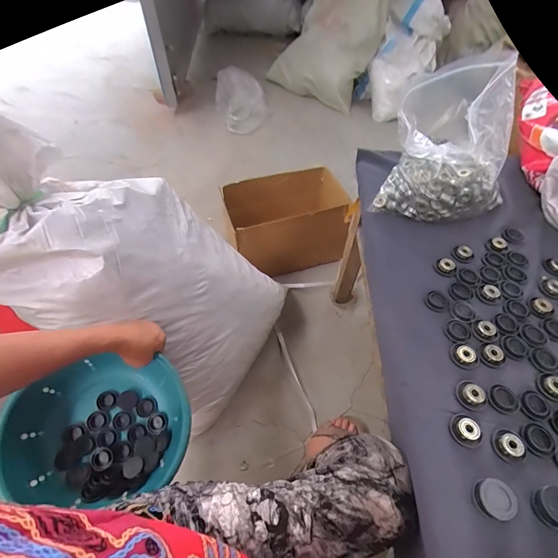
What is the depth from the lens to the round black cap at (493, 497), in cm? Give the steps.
Edges: (475, 500), (517, 500)
True size across the line of sight ~ 4.1 cm
Size in pixels = 517 - 475 = 42 px
Focal length ~ 320 px
Distance = focal length * true size / size in pixels = 320 * 4.1 / 42 = 31.2 cm
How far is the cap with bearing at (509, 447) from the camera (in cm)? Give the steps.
Edges: (492, 445), (525, 445)
True size across the line of sight ~ 3.5 cm
Size in pixels = 525 - 492 = 33 px
Distance = focal length * true size / size in pixels = 320 * 3.5 / 33 = 33.9 cm
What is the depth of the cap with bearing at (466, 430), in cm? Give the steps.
Edges: (449, 430), (481, 431)
True size across the line of sight ~ 3.5 cm
Size in pixels = sqrt((481 - 449)**2 + (431 - 430)**2) = 32 px
Distance = focal length * true size / size in pixels = 320 * 3.5 / 32 = 35.0 cm
